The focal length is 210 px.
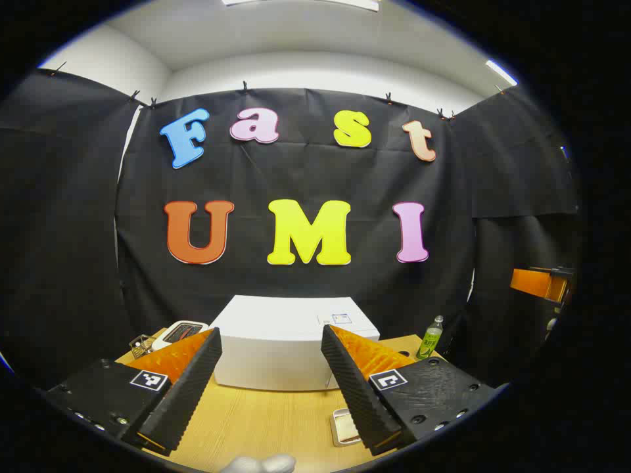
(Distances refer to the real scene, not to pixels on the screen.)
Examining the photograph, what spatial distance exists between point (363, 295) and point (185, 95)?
4.719ft

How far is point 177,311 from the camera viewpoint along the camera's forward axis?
0.68 m

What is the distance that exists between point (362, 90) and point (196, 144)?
97.2 cm

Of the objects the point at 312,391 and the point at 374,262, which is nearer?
the point at 312,391

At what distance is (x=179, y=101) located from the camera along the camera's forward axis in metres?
0.70

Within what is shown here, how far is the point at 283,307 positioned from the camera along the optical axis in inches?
21.68

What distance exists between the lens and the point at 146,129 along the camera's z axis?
64.9 centimetres

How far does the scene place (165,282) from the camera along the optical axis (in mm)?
670

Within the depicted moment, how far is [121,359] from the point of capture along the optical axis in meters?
0.33

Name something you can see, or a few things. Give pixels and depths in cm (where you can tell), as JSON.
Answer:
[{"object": "green bottle", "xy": [430, 336], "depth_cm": 53.2}, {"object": "kitchen scale", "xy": [179, 332], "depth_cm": 43.5}, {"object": "microwave oven", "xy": [277, 351], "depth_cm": 38.2}, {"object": "wooden tabletop", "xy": [263, 420]}]

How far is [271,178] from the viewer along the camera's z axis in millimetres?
809

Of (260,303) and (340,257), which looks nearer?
(260,303)

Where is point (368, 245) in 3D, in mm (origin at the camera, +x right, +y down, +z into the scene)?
(226, 42, 873)

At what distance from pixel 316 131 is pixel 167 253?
34.70 inches

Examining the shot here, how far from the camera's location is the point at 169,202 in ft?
2.27

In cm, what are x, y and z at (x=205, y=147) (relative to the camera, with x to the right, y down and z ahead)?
(-45.4, -44.5, 73.8)

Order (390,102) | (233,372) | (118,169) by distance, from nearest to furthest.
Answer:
(233,372) < (118,169) < (390,102)

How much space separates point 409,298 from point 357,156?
0.76 meters
